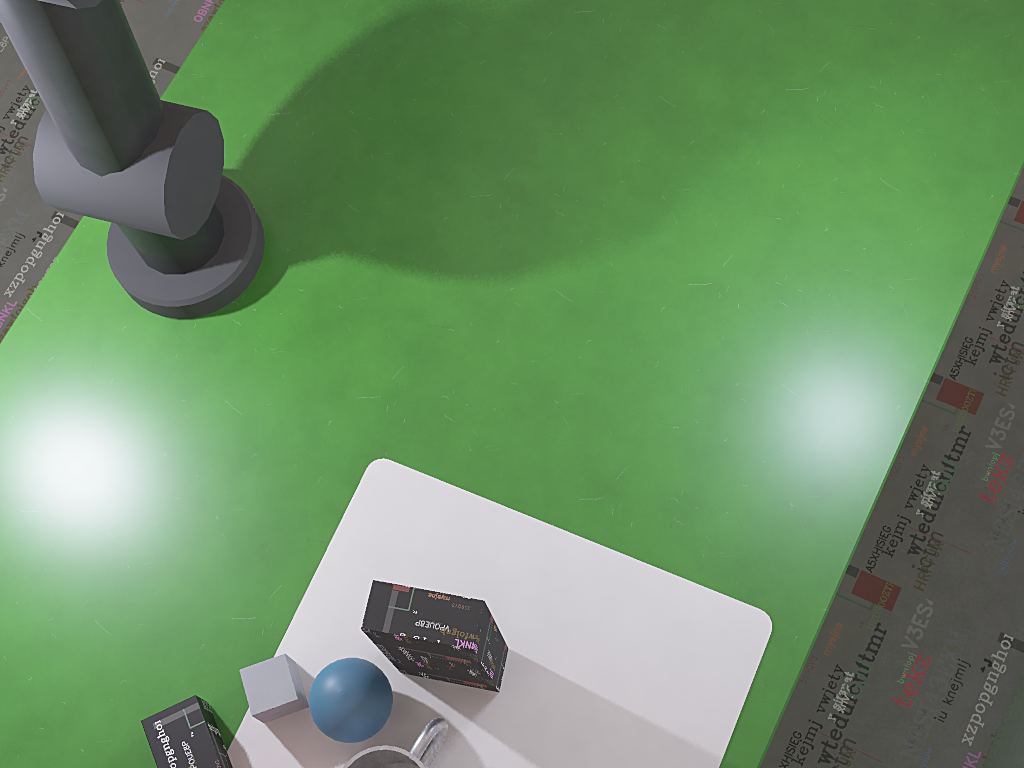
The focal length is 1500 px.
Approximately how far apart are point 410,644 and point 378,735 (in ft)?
0.530

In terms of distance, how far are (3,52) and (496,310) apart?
1.556 m

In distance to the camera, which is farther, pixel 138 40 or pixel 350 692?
pixel 138 40

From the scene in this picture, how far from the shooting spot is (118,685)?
4.096ft

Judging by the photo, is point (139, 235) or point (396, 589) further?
point (139, 235)

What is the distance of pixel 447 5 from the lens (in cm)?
146.4

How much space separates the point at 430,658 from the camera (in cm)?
112.6

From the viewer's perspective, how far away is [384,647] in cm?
112.3

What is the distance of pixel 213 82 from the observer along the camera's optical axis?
145.8 centimetres

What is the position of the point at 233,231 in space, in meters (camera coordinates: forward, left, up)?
(1.355, 0.252, 0.138)

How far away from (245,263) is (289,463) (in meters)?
0.188

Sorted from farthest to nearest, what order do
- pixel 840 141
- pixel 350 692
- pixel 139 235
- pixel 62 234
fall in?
pixel 62 234
pixel 840 141
pixel 139 235
pixel 350 692

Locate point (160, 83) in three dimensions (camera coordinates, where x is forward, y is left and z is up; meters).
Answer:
(2.489, 0.585, 0.500)

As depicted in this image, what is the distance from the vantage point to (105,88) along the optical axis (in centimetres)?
110.3

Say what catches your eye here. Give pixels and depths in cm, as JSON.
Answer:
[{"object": "ball", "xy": [350, 700], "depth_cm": 115.8}, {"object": "mug", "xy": [401, 757], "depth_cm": 116.2}]

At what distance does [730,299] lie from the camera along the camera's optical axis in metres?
1.321

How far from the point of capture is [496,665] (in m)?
1.174

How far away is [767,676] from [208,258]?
0.608m
